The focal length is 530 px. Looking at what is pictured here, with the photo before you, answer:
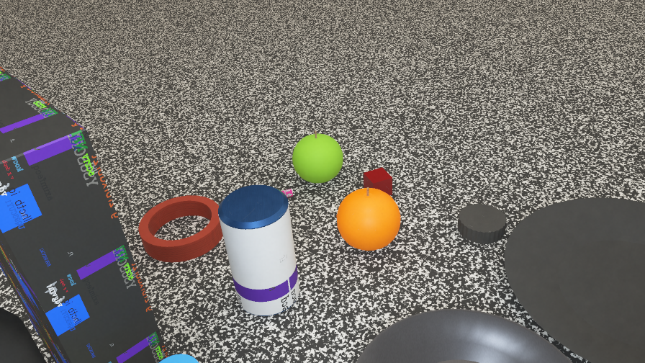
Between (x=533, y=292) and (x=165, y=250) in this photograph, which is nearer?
(x=533, y=292)

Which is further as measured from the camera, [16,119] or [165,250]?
[165,250]

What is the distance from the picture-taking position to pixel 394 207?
0.584 m

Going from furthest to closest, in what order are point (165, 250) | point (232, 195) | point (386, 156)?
point (386, 156) → point (165, 250) → point (232, 195)

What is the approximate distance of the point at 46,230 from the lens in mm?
270

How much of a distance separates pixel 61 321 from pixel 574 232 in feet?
1.720

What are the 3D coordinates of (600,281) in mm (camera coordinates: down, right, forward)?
(102, 283, 540)

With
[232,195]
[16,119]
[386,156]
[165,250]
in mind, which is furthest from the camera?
[386,156]

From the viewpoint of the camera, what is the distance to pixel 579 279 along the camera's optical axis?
0.544 meters

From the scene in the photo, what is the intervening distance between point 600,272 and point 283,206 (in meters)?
0.339

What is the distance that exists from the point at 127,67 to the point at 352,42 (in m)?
0.487

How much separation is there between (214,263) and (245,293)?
10.0 cm

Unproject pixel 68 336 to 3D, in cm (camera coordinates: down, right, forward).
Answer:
(8.9, -14.5, 30.3)

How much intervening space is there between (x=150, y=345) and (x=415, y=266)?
0.317 m

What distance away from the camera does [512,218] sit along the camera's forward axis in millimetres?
637

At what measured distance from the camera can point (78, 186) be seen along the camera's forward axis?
273 millimetres

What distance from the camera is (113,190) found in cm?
74.5

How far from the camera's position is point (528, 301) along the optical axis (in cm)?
50.6

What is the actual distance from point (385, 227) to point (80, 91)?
753mm

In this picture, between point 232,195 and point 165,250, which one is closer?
point 232,195

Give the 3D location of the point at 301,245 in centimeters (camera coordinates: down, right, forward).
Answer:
(7.5, -2.5, 62.3)

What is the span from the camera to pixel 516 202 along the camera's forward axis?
66.2cm

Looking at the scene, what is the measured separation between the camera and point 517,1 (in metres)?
1.329
